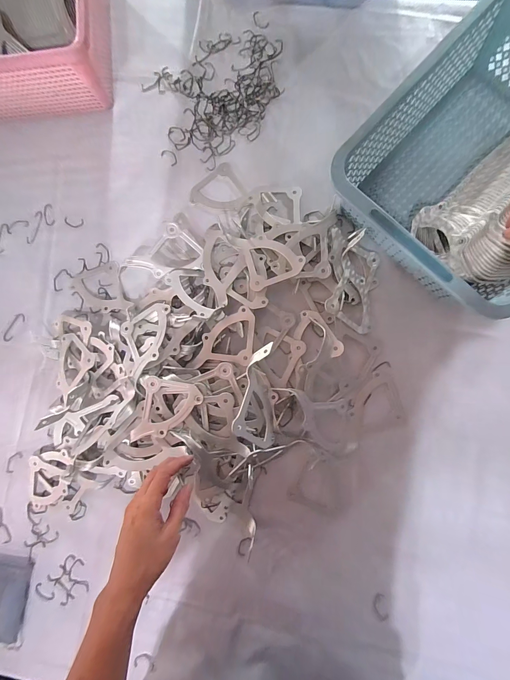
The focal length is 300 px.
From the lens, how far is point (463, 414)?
45.9 centimetres

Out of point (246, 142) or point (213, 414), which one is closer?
point (213, 414)

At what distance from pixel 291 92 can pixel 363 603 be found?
2.727ft

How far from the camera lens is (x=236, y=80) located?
1.663 ft

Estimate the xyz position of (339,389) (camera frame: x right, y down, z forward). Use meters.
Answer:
(0.133, 0.078, 0.464)

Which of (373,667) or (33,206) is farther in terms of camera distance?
(33,206)

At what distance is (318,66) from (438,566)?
32.43 inches

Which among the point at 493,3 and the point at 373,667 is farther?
the point at 373,667

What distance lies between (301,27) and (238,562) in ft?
2.904

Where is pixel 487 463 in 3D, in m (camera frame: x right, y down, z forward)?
(0.353, 0.187, 0.449)

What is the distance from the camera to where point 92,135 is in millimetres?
524

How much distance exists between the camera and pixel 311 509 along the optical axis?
47.0 centimetres

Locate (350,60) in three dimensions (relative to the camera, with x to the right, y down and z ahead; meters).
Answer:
(0.158, -0.464, 0.492)

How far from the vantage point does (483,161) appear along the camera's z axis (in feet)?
1.503

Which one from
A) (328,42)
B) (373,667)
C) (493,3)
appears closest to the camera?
(493,3)

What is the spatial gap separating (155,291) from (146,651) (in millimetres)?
569

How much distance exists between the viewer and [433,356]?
1.551 feet

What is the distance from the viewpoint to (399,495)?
0.460 metres

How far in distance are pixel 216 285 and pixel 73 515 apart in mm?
450

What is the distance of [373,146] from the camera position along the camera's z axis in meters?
0.417

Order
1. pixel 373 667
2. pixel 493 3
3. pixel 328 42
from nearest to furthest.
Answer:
1. pixel 493 3
2. pixel 373 667
3. pixel 328 42

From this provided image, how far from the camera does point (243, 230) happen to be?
46.4cm
